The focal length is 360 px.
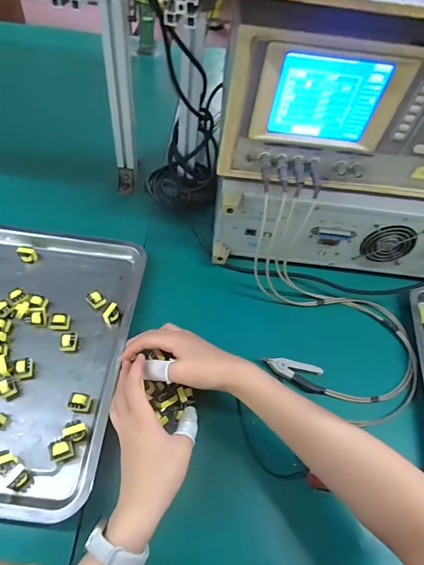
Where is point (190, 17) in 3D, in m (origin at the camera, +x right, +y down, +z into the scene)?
(-0.021, -0.247, 0.355)

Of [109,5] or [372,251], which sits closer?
[109,5]

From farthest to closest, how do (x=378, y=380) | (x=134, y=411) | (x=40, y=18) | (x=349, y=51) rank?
(x=40, y=18), (x=378, y=380), (x=349, y=51), (x=134, y=411)

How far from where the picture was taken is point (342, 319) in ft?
1.85

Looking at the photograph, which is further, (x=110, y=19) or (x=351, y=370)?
(x=351, y=370)

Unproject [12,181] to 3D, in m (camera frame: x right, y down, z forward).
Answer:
(-0.599, -0.301, 1.080)

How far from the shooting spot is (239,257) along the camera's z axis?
601 mm

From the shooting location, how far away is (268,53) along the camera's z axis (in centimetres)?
39.5

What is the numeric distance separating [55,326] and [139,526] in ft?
0.94

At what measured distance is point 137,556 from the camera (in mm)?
300

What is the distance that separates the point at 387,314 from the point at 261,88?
37.3 centimetres

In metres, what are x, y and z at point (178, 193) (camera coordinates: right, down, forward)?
(-0.063, -0.164, 0.683)

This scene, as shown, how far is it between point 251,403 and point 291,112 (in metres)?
0.34

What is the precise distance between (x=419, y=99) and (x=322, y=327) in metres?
0.32

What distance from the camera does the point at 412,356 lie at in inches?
20.84

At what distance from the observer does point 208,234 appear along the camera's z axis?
604mm

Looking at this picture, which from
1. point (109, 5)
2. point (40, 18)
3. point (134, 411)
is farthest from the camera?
point (40, 18)

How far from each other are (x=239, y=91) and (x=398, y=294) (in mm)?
398

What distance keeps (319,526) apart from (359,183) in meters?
0.43

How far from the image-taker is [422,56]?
0.40 metres

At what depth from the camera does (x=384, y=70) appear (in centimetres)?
41.6

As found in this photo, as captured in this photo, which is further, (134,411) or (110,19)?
(110,19)

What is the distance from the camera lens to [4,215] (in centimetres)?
104.5
